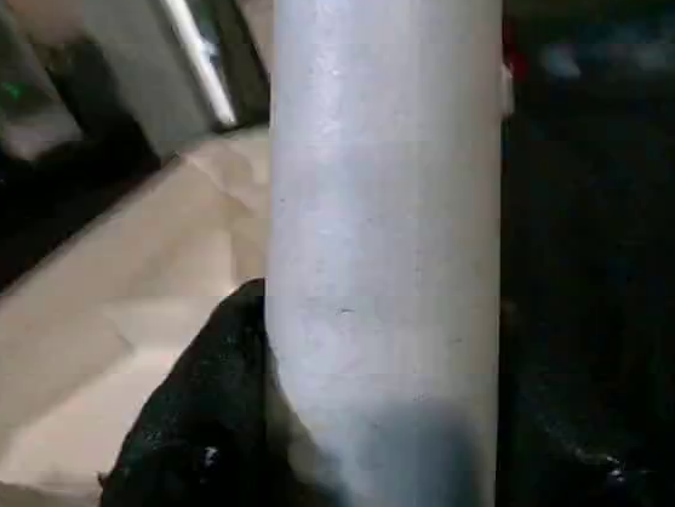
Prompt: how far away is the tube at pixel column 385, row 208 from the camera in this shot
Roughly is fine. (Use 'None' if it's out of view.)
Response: ~7 centimeters

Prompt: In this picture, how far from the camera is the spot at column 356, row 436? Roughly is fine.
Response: ~7 centimeters

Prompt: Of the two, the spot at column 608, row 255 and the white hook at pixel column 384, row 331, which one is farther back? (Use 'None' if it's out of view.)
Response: None

